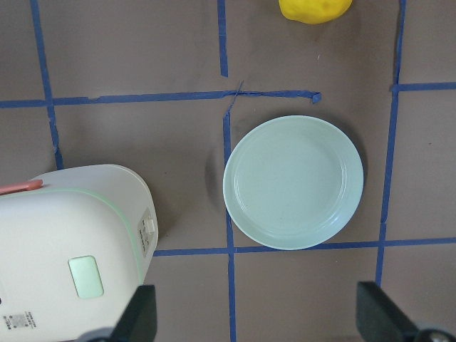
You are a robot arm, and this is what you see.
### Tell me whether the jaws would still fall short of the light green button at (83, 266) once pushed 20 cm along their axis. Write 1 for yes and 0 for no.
0

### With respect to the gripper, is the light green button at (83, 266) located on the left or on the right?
left

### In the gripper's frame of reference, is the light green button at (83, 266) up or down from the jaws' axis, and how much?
down by 4.9 cm

